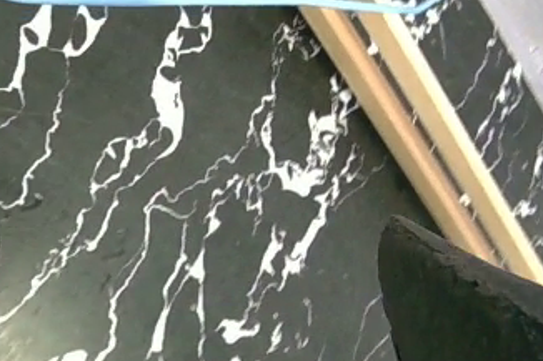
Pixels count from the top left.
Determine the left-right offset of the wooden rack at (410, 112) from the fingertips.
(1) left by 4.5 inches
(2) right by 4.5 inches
2
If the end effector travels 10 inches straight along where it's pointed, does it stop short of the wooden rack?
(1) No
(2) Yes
1
